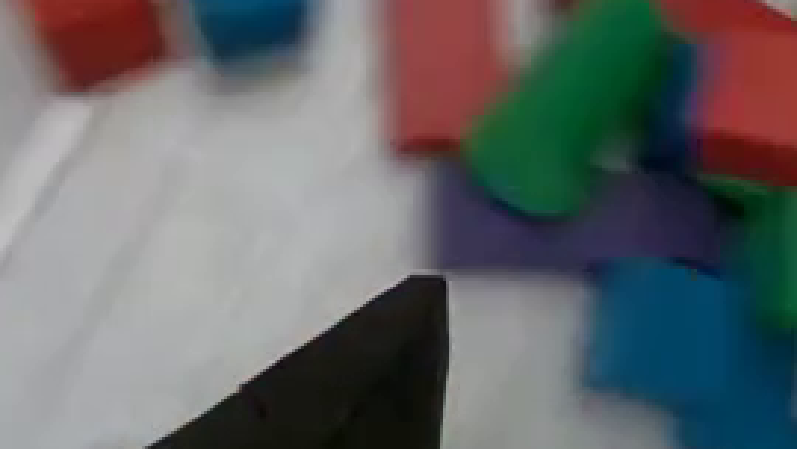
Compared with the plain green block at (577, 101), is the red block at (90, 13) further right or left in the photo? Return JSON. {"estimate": "left"}
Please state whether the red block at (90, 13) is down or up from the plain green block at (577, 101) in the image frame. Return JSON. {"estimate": "up"}
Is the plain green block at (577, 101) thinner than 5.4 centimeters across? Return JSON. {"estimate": true}
